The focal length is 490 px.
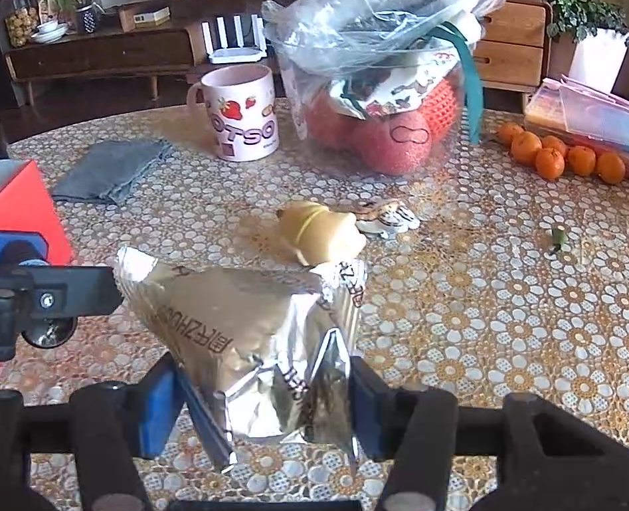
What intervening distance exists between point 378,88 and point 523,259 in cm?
20.6

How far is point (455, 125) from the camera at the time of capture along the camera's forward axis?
516mm

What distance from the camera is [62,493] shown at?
0.25 m

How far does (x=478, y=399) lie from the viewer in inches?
11.48

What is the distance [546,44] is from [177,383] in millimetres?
1678

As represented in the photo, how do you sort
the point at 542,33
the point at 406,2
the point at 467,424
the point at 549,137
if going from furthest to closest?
the point at 542,33 > the point at 549,137 > the point at 406,2 > the point at 467,424

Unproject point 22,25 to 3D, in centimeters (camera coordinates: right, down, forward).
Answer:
(-142.5, -115.0, 195.3)

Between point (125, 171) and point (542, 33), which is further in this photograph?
point (542, 33)

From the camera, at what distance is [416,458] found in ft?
0.23

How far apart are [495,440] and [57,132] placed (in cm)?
77.2

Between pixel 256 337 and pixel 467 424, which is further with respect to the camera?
pixel 256 337

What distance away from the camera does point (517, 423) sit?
0.258 ft

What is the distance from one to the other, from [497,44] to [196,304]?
163.4 cm

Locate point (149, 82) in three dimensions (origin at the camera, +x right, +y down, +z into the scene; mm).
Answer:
(-768, -824, 2154)

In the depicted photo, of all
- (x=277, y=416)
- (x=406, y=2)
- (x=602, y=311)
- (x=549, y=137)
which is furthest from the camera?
(x=549, y=137)

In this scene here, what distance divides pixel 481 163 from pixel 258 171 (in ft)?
0.80

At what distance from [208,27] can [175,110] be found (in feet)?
4.47

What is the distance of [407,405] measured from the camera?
9.6 cm

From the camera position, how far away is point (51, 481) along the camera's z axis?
25.2 centimetres

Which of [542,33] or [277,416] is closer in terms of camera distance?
[277,416]

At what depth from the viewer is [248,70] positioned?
1.792 feet

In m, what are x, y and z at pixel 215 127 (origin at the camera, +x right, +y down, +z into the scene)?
(-0.108, -0.142, 0.529)

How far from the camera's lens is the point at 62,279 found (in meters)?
0.15
